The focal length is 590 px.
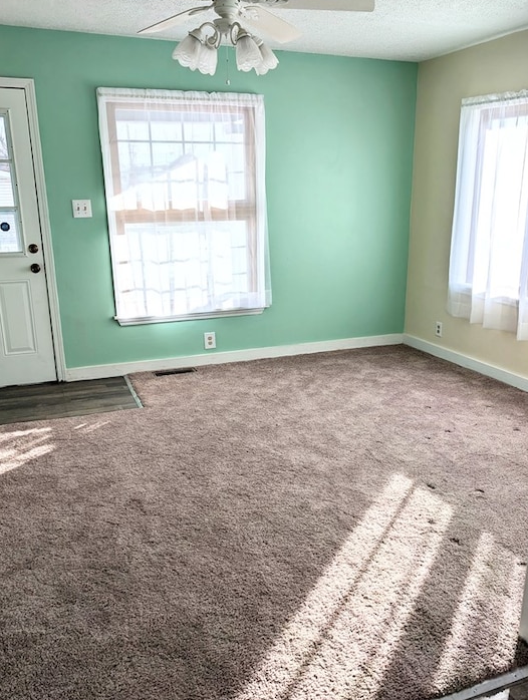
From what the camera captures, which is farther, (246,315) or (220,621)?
(246,315)

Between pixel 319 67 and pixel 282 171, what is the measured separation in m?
0.86

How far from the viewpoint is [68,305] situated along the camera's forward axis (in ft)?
14.6

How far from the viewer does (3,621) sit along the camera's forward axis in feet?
6.56

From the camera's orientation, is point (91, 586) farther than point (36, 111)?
No

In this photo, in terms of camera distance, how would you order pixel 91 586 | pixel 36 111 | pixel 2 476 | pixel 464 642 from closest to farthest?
pixel 464 642, pixel 91 586, pixel 2 476, pixel 36 111

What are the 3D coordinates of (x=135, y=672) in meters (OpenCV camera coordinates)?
(-0.39, 0.98, 1.76)

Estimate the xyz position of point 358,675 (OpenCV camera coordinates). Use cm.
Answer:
(29, 98, 173)

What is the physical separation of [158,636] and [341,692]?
2.04 ft

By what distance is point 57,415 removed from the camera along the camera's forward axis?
12.8 feet

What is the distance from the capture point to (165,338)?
4795 millimetres

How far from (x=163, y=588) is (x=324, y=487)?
1.01 meters

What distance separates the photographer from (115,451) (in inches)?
131

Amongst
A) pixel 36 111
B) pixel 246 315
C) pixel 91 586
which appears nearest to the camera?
pixel 91 586

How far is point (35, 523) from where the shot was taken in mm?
2597

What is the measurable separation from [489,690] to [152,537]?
1410mm

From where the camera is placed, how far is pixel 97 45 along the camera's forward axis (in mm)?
4161

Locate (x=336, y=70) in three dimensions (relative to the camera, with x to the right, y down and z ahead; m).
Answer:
(0.59, -2.26, 4.84)

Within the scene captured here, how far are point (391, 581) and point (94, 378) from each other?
10.2 feet

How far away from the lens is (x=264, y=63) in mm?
3137

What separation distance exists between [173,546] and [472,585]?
118 cm

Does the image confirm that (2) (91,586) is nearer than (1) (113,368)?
Yes

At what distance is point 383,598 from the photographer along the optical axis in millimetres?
2079
